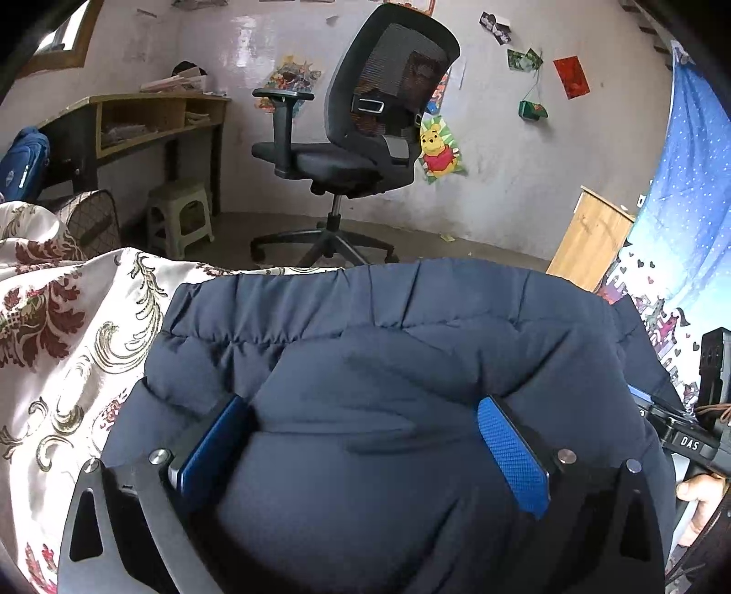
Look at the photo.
Q1. depth from camera for point <450, 119>
Options: 288 centimeters | 87 centimeters | 130 centimeters | 194 centimeters
A1. 130 centimeters

Q2. Quick one: depth of point <175, 183>?
Options: 203 centimeters | 56 centimeters | 106 centimeters | 29 centimeters
A2. 106 centimeters

Q3. For this image, determine the depth of point <385, 139>.
Options: 48 centimeters | 69 centimeters
A3. 69 centimeters

Q4. What is the depth value of point <325, 195>?
Options: 155 centimeters | 276 centimeters
A4. 155 centimeters

Q5. what is distance of point <234, 257> to the camera
Options: 81 centimeters | 115 centimeters
A5. 115 centimeters

Q6. Give the depth of point <476, 208> relative to the camera.
Options: 171 centimeters | 95 centimeters
A6. 171 centimeters

Q7. Quick one: depth of point <537, 221>?
Options: 54 centimeters | 99 centimeters | 180 centimeters
A7. 180 centimeters

Q8. How far does point <476, 208> sit from point <537, 221>?
Options: 60 centimeters | 33 centimeters
A8. 60 centimeters

